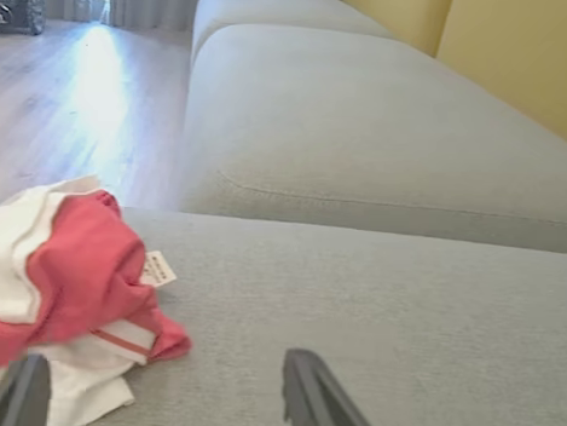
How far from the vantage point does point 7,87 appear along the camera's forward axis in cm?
212.4

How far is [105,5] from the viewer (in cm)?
366.4

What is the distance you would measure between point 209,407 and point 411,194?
1.571 ft

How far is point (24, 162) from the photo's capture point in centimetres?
151.2

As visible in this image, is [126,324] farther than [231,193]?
No

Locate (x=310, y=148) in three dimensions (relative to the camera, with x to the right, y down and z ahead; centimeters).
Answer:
(2.8, -7.4, 74.2)

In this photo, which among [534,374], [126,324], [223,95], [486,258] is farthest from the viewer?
[223,95]

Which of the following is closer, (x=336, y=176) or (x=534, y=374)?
(x=534, y=374)

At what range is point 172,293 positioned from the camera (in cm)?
35.9

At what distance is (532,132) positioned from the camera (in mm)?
965

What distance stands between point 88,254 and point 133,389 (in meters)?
0.070

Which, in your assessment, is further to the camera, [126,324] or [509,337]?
[509,337]

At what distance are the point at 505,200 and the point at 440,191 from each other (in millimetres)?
73

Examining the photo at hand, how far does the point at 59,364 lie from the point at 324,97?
0.742 meters

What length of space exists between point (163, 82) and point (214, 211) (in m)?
1.938

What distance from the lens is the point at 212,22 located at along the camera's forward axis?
190.0 centimetres

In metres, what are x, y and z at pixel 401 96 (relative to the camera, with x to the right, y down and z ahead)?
(0.177, -0.176, 1.014)

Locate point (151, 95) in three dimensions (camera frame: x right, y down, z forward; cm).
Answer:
(-50.6, -45.0, 231.0)

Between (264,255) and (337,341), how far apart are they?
11.2cm

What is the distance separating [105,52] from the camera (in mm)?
2898

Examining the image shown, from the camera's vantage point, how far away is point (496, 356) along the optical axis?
0.349 meters

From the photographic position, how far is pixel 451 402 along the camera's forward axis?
0.998ft

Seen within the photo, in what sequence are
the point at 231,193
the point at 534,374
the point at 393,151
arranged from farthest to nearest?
the point at 393,151
the point at 231,193
the point at 534,374
